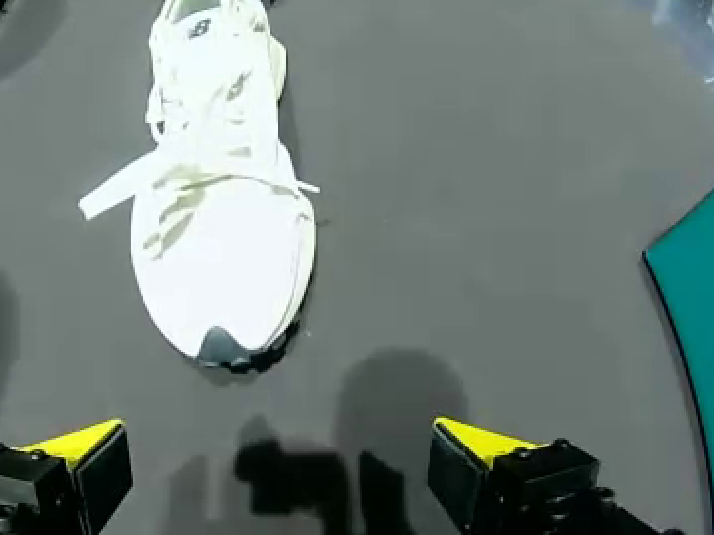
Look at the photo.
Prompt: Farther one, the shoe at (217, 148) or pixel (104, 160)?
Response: pixel (104, 160)

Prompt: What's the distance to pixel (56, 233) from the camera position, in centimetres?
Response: 25.7 cm

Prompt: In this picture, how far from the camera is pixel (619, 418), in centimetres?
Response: 22.9 cm

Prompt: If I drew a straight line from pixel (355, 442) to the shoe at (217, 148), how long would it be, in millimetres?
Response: 175 mm

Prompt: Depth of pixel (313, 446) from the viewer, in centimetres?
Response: 21.5 cm

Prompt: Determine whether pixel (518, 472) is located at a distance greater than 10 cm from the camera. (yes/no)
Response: no

